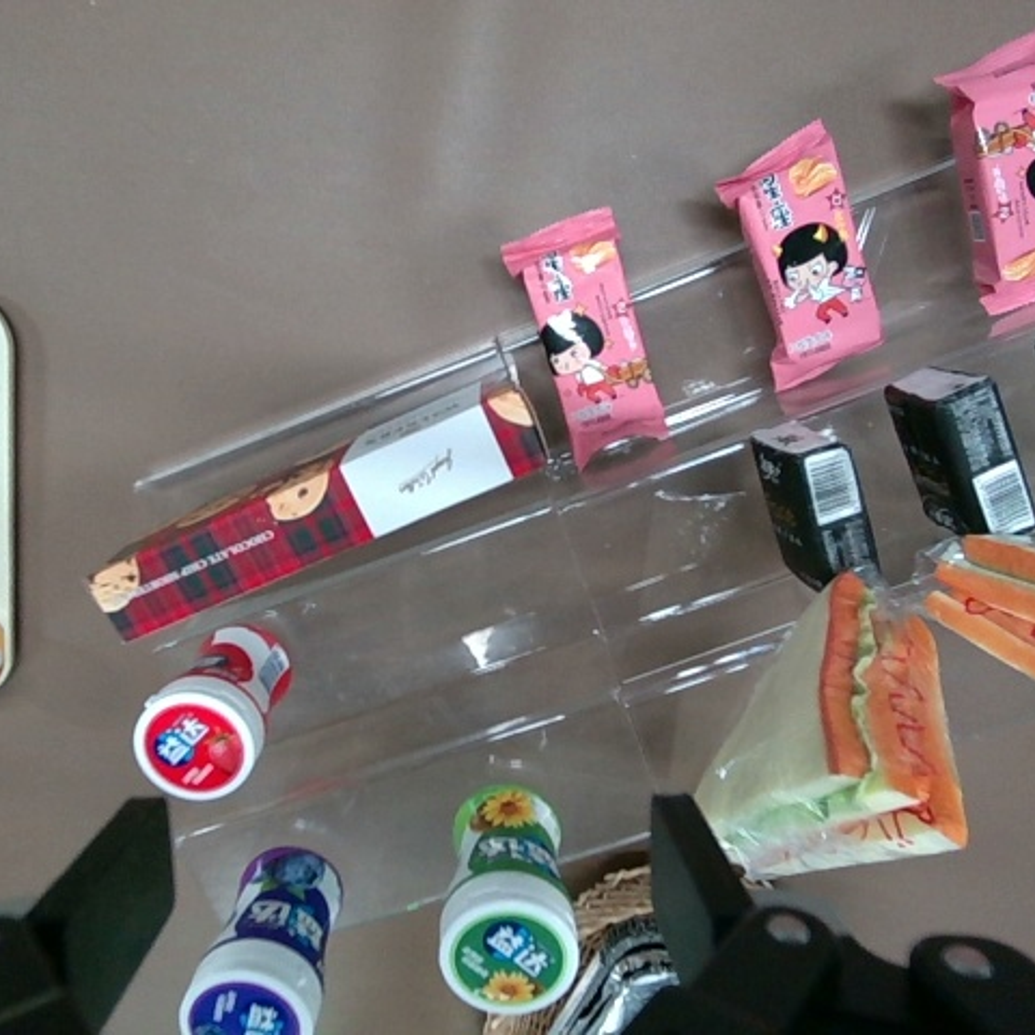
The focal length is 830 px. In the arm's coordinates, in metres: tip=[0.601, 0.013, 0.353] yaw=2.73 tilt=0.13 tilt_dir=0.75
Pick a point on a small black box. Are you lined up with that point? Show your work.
Small black box: pixel (809, 475)
Spot straight below the gripper: (479, 500)
Error right in the picture ≈ 0.143 m
Error up in the picture ≈ 0.018 m
Picture right, in the arm's axes = (cos(yaw), sin(yaw)) = (cos(2.73), sin(2.73)) = (-0.916, 0.400)
Picture up, in the arm's axes = (-sin(yaw), cos(yaw)) = (-0.400, -0.916)
Move = error right × picture right + error up × picture up = 0.143 × (-0.916, 0.400) + 0.018 × (-0.400, -0.916) = (-0.138, 0.041) m
Goal = tip + move = (0.601, 0.013) + (-0.138, 0.041) = (0.463, 0.054) m
Length of the move = √((-0.138)² + 0.041²) = 0.144 m
Lined up (within 0.02 m)? 0.144 ≥ 0.02, so no
